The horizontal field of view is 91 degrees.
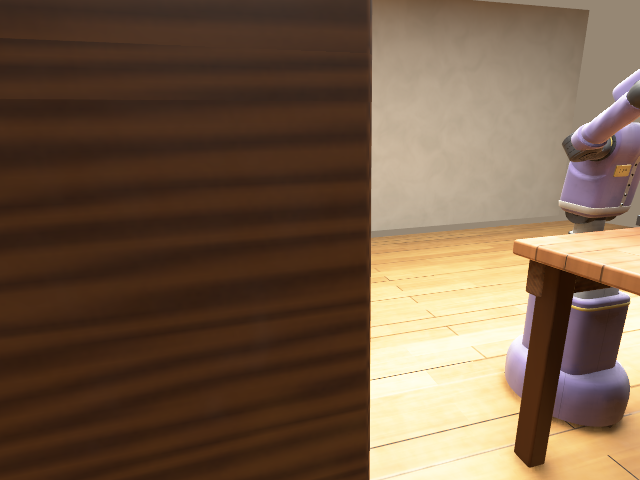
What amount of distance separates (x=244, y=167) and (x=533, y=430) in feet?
4.48

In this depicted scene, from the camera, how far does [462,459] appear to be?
1.14 meters

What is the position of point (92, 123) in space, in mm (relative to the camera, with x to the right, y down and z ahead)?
(-89, -46, 123)

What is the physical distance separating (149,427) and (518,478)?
1.38m

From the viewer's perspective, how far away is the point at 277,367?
16.6 cm

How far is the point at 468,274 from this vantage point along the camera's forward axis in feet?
9.60

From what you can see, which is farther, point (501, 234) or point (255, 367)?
point (501, 234)

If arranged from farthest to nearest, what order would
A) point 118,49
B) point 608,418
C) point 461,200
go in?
point 461,200
point 608,418
point 118,49

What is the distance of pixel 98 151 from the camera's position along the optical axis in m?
0.13

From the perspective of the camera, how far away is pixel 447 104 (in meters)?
4.68

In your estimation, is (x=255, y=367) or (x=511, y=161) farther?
(x=511, y=161)

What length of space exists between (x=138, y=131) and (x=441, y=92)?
5299 mm

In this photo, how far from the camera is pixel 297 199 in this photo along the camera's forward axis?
0.15 meters

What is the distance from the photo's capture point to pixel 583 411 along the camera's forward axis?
1223mm

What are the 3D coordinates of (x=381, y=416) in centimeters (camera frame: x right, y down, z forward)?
(26.2, 75.2, 133.8)

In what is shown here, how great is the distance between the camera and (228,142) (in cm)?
13.6

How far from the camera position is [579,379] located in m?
1.23

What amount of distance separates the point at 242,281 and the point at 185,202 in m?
0.04

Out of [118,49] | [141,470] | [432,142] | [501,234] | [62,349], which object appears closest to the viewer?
[118,49]

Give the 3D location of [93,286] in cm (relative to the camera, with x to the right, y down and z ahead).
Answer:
(-9.9, 2.0, 13.7)

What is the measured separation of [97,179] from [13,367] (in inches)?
3.60

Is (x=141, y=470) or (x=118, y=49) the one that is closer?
(x=118, y=49)

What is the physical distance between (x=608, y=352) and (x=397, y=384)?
0.86m
